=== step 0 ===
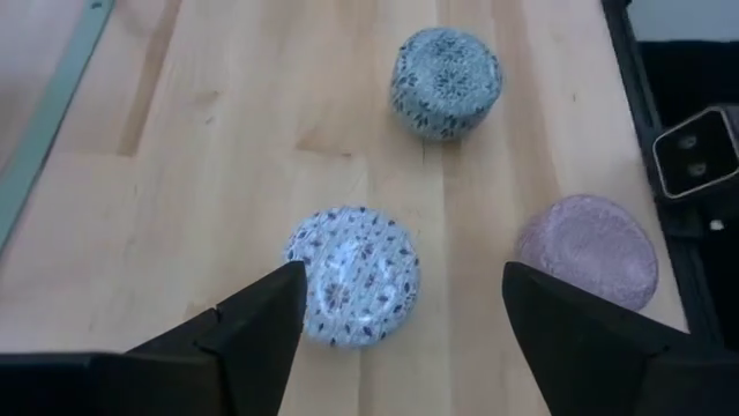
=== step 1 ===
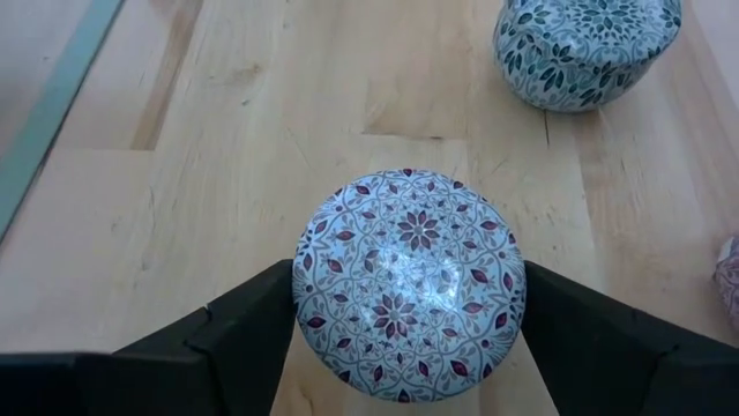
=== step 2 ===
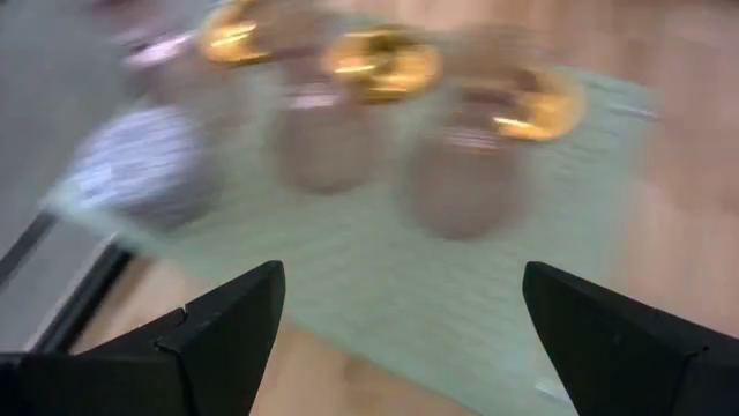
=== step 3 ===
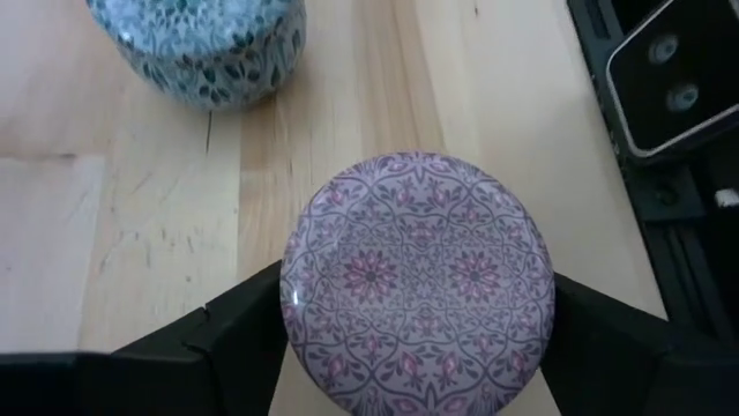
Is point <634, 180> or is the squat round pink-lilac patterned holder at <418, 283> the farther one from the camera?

point <634, 180>

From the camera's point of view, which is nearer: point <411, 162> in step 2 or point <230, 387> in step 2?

point <230, 387> in step 2

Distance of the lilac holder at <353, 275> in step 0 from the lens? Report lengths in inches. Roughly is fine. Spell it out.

six inches

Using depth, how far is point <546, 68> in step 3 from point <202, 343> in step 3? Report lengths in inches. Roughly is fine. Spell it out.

six inches

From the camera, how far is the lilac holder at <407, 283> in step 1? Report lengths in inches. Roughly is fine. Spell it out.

four inches

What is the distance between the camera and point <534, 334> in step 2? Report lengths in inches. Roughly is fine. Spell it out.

seven inches

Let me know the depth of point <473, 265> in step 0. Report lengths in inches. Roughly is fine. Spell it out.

eight inches

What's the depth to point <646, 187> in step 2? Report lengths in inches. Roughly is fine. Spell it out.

fourteen inches

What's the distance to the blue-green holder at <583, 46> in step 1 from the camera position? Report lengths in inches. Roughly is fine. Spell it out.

five inches

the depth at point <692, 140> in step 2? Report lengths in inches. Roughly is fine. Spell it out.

fourteen inches

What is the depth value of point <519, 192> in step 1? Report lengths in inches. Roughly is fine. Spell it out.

six inches

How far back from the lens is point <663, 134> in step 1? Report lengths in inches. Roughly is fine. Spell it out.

six inches

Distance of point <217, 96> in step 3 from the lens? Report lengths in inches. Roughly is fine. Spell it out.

five inches

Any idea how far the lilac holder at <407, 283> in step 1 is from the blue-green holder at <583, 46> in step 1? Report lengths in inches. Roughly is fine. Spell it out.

four inches

